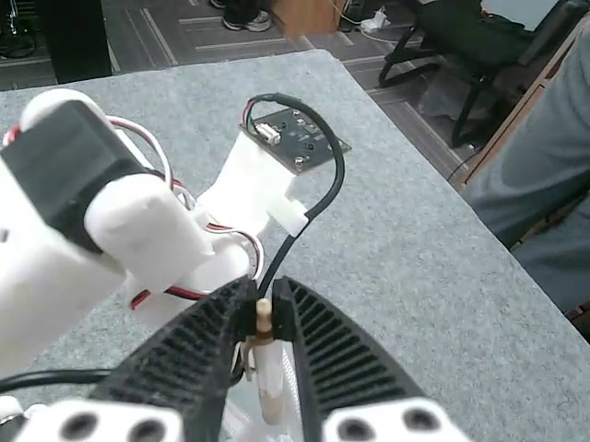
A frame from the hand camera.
what is distance of point (340,67) to the camera
Tell me briefly.

The depth is 67.5 cm.

how far is point (583,320) from point (96,170) in real life
Tell me briefly.

Around 142.7 cm.

How far from point (80,364) is point (318,63)? Tell me briefly.

Roughly 53.5 cm in a straight line.

